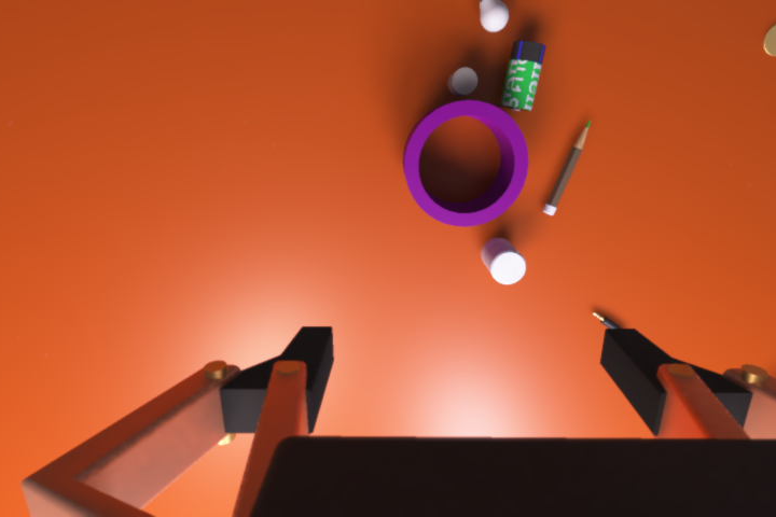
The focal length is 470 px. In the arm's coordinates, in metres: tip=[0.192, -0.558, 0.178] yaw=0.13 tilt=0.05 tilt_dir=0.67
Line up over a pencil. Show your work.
Pencil: pixel (566, 172)
Where the gripper would land: (414, 191)
Error right in the image: about 0.136 m
Error up in the image: about 0.011 m
Image right, in the arm's axes = (cos(yaw), sin(yaw)) = (cos(0.13), sin(0.13)) = (0.992, 0.130)
Image up, in the arm's axes = (-sin(yaw), cos(yaw)) = (-0.130, 0.992)
Move = error right * image right + error up * image up = 0.136 * (0.992, 0.130) + 0.011 * (-0.130, 0.992) = (0.133, 0.029) m
New position = tip + move = (0.192, -0.558) + (0.133, 0.029) = (0.325, -0.529) m
Length of the move = sqrt(0.133^2 + 0.029^2) = 0.136 m
Already lined up (within 0.02 m)? 0.136 >= 0.02, so no
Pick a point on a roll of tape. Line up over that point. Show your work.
Roll of tape: pixel (502, 181)
Where the gripper would land: (414, 191)
Error right in the image: about 0.076 m
Error up in the image: about 0.005 m
Image right, in the arm's axes = (cos(yaw), sin(yaw)) = (cos(0.13), sin(0.13)) = (0.992, 0.130)
Image up, in the arm's axes = (-sin(yaw), cos(yaw)) = (-0.130, 0.992)
Move = error right * image right + error up * image up = 0.076 * (0.992, 0.130) + 0.005 * (-0.130, 0.992) = (0.075, 0.015) m
New position = tip + move = (0.192, -0.558) + (0.075, 0.015) = (0.267, -0.543) m
Length of the move = sqrt(0.075^2 + 0.015^2) = 0.076 m
Already lined up (within 0.02 m)? 0.076 >= 0.02, so no
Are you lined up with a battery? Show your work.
Battery: pixel (523, 75)
Where the gripper would land: (414, 191)
Error right in the image: about 0.087 m
Error up in the image: about 0.088 m
Image right, in the arm's axes = (cos(yaw), sin(yaw)) = (cos(0.13), sin(0.13)) = (0.992, 0.130)
Image up, in the arm's axes = (-sin(yaw), cos(yaw)) = (-0.130, 0.992)
Move = error right * image right + error up * image up = 0.087 * (0.992, 0.130) + 0.088 * (-0.130, 0.992) = (0.075, 0.099) m
New position = tip + move = (0.192, -0.558) + (0.075, 0.099) = (0.267, -0.459) m
Length of the move = sqrt(0.075^2 + 0.099^2) = 0.124 m
Lined up (within 0.02 m)? 0.124 >= 0.02, so no
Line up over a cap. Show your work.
Cap: pixel (462, 82)
Where the gripper would land: (414, 191)
Error right in the image: about 0.039 m
Error up in the image: about 0.083 m
Image right, in the arm's axes = (cos(yaw), sin(yaw)) = (cos(0.13), sin(0.13)) = (0.992, 0.130)
Image up, in the arm's axes = (-sin(yaw), cos(yaw)) = (-0.130, 0.992)
Move = error right * image right + error up * image up = 0.039 * (0.992, 0.130) + 0.083 * (-0.130, 0.992) = (0.028, 0.087) m
New position = tip + move = (0.192, -0.558) + (0.028, 0.087) = (0.220, -0.471) m
Length of the move = sqrt(0.028^2 + 0.087^2) = 0.091 m
Already lined up (within 0.02 m)? 0.091 >= 0.02, so no
